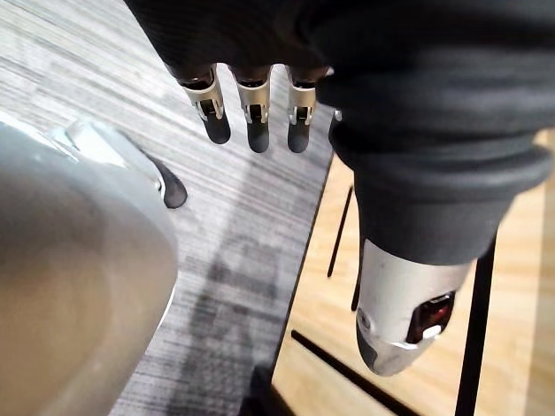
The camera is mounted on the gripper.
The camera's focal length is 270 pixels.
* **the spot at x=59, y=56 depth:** 620 mm
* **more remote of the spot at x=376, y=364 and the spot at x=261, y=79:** The spot at x=261, y=79
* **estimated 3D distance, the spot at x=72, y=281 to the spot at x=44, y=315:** 20 mm
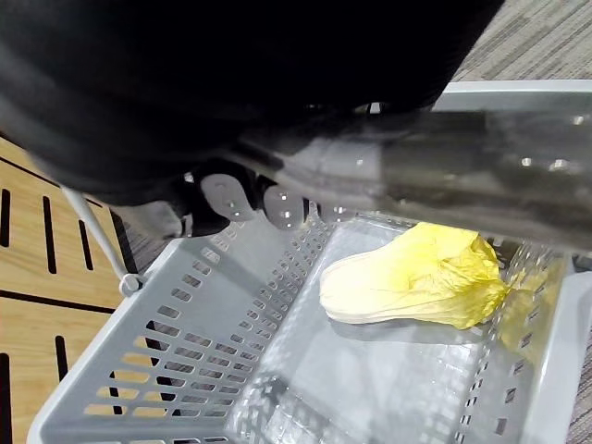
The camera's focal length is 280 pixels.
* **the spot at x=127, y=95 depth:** 47 mm
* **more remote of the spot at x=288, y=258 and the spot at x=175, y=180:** The spot at x=288, y=258
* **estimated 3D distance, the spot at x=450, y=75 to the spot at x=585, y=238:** 40 mm
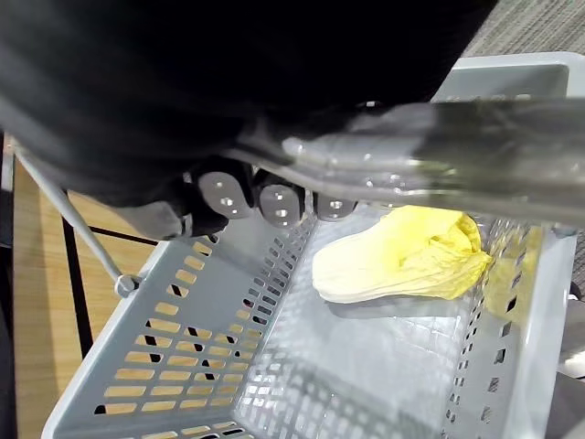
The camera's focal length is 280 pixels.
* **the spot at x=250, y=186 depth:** 84 mm
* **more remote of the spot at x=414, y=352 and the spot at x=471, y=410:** The spot at x=414, y=352
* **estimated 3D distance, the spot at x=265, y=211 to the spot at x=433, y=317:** 245 mm
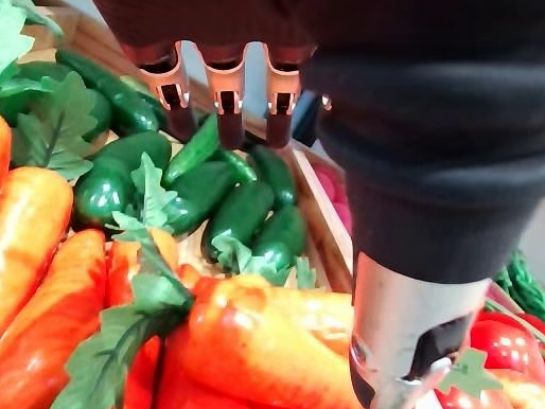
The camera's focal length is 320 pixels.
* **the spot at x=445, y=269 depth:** 62 mm
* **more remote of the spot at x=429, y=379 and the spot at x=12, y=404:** The spot at x=12, y=404
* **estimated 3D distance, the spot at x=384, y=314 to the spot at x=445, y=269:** 17 mm
